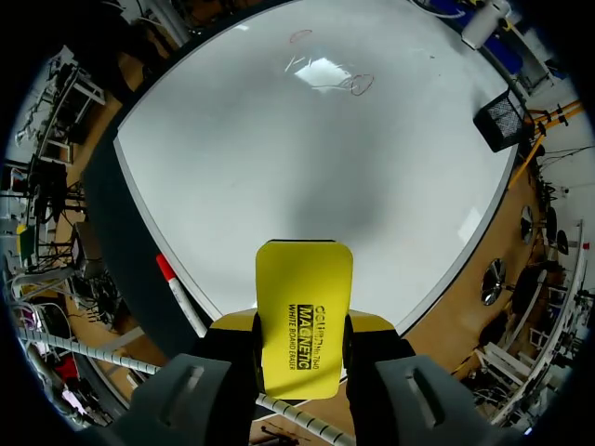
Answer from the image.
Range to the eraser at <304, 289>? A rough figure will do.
9 cm.
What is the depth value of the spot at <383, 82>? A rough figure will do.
21 cm.
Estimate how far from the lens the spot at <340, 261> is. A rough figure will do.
9 cm.
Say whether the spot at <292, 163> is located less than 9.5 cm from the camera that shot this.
No.
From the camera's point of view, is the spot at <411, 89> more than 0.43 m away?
No.
